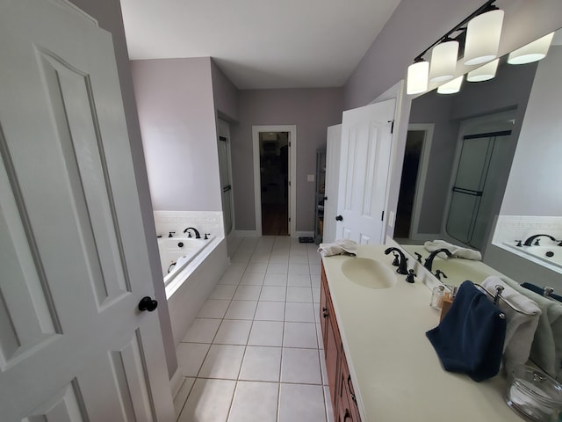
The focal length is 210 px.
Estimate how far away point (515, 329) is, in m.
0.633
